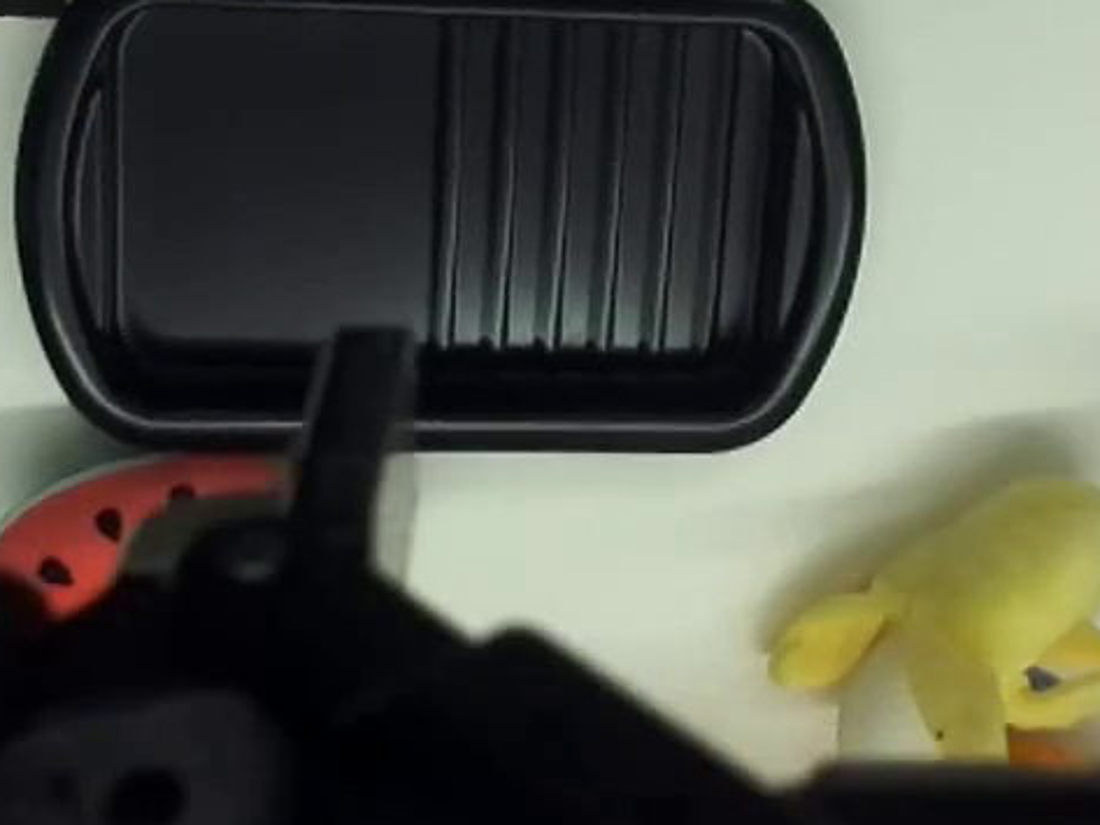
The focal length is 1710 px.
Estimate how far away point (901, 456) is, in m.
0.588
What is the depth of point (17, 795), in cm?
10.0
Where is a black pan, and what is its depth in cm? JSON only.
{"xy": [433, 198], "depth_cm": 54.4}
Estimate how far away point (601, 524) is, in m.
0.581
